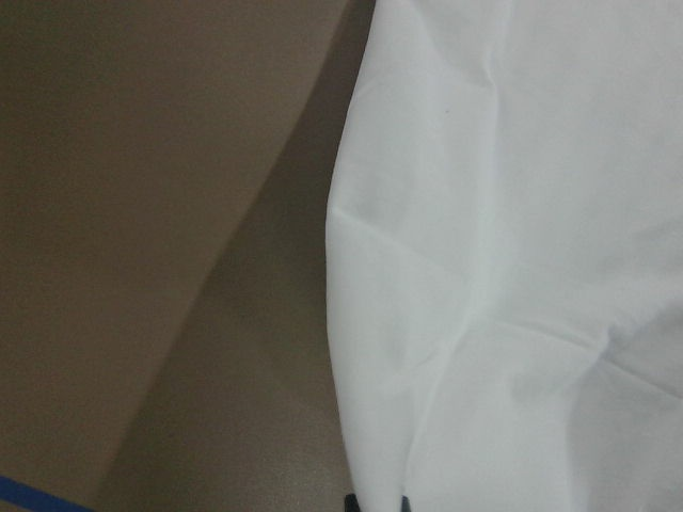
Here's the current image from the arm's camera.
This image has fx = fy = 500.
Input: Which object lies further away from the lens, pixel column 649, row 412 or pixel column 226, row 490?
Output: pixel column 649, row 412
Input: How far off is pixel column 350, row 205 from whoever took this picture? Give it in mm. Digits only.
Output: 233
Input: Work out how far pixel column 638, row 97 is from pixel column 649, row 412. Give it in mm. Digits only.
Output: 177
Input: Straight-line distance, pixel column 674, row 89 to pixel column 331, row 117? Give it in mm. Digits only.
Output: 196
Input: Check: pixel column 674, row 89 nearer than 500 millimeters to camera? Write 1 for yes and 0 for no.
Output: 1
Input: What's the z-distance of pixel column 610, row 288 from the camera? Give it in mm. Digits only.
Output: 271
